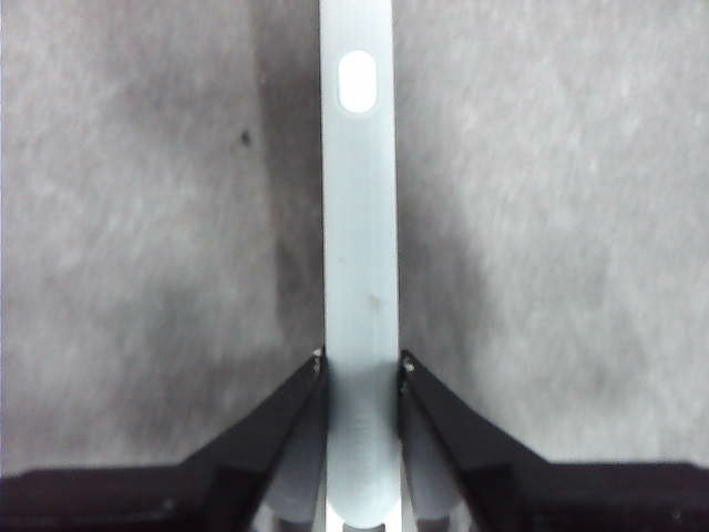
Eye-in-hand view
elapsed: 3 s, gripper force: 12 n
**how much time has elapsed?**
3 seconds have elapsed.

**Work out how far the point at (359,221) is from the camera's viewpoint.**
0.117 meters

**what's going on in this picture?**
a gripper's two dark fingers are closed around a long, pale grey-blue strip with a rounded end and a bright oval near the top, above a mottled grey surface.

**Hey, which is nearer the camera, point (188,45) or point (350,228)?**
Point (350,228)

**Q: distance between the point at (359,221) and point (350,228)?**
0.003 meters

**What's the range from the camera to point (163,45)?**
0.142 meters

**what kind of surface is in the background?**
a mottled grey surface

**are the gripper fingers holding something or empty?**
they're closed around something.

